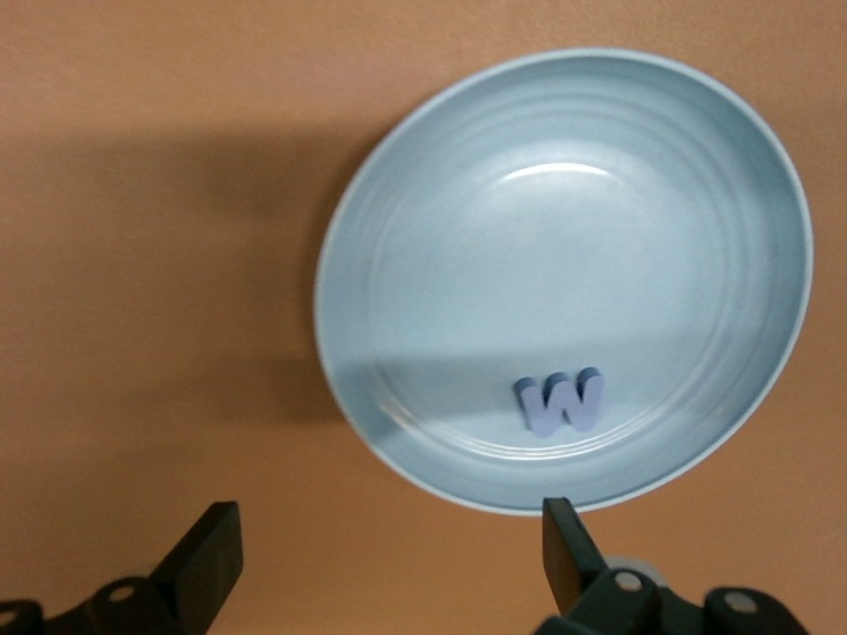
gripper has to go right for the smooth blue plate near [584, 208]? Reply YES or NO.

YES

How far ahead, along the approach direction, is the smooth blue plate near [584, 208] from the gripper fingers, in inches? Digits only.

2.2

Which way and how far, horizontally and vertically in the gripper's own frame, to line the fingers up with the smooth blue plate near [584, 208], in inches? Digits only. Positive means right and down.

3.0, -3.9

